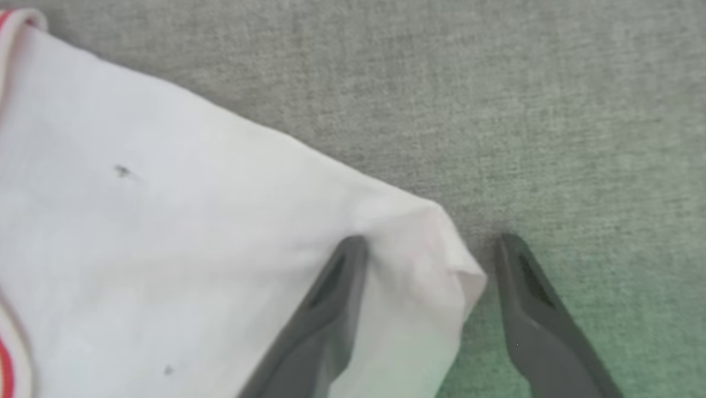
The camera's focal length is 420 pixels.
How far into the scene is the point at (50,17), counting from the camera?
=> Roughly 11.3 centimetres.
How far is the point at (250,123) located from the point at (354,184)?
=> Roughly 2.8 centimetres.
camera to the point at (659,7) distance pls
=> Roughly 8.3 centimetres.
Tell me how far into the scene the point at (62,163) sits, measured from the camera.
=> Roughly 10.3 centimetres.
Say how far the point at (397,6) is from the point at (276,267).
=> Roughly 6.5 centimetres.
